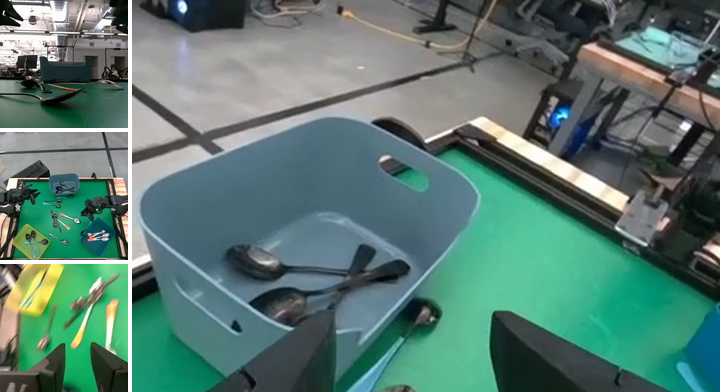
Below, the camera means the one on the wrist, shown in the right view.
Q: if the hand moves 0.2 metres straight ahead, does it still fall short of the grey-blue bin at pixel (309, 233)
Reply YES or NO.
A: YES.
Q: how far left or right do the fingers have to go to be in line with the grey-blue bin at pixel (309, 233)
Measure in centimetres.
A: left 7.9
